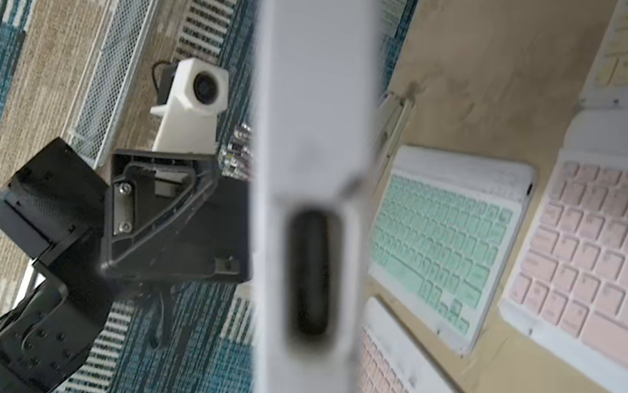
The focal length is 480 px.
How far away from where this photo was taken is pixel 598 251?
0.302 metres

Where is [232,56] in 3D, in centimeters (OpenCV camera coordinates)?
(-12.7, -20.1, 74.3)

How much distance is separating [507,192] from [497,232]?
3.1cm

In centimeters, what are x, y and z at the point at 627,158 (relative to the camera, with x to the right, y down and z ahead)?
(19.5, -2.2, 30.6)

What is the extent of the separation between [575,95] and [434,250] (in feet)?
0.587

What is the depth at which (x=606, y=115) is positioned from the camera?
32.9 centimetres

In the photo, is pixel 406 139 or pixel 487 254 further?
pixel 406 139

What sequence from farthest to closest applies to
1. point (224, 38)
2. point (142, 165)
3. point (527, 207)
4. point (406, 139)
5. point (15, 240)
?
1. point (224, 38)
2. point (406, 139)
3. point (527, 207)
4. point (15, 240)
5. point (142, 165)

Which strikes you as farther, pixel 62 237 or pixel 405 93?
pixel 405 93

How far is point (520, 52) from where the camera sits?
44.7 cm

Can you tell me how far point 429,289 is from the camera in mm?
458

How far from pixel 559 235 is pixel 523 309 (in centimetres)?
5.5

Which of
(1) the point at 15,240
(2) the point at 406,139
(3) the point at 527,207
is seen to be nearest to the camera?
(1) the point at 15,240

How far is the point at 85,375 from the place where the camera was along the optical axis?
0.745 metres

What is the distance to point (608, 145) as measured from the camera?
320mm

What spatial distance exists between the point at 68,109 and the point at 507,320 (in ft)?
2.081

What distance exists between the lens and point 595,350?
0.283 m

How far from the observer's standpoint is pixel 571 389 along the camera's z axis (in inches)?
11.49

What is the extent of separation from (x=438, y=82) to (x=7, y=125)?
59.0 centimetres

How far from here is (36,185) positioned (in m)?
0.335

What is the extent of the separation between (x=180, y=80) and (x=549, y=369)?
30.7 cm

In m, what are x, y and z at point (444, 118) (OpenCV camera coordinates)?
(0.144, -0.080, 0.540)

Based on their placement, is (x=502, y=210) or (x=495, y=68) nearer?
(x=502, y=210)
